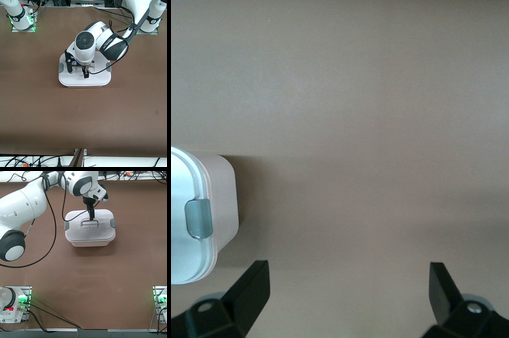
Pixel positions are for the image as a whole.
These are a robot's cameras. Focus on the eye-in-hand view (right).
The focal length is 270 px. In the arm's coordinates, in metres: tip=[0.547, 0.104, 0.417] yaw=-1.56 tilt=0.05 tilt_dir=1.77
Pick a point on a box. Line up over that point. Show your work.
Box: pixel (171, 211)
Going straight down, the gripper lands at: (372, 173)
Gap right in the picture ≈ -0.313 m
Gap up in the picture ≈ -0.036 m
Picture right, in the arm's axes = (cos(yaw), sin(yaw)) = (cos(-1.56), sin(-1.56)) = (0.011, -1.000)
Picture up, in the arm's axes = (-sin(yaw), cos(yaw)) = (1.000, 0.011)
Move = gap right · picture right + gap up · picture up = -0.313 · (0.011, -1.000) + (-0.036) · (1.000, 0.011) = (-0.039, 0.313) m
Goal = tip + move = (0.547, 0.104) + (-0.039, 0.313) = (0.508, 0.417) m
Distance to move = √((-0.039)² + 0.313²) = 0.315 m
Lined up to begin with (within 0.02 m)? 0.315 ≥ 0.02, so no
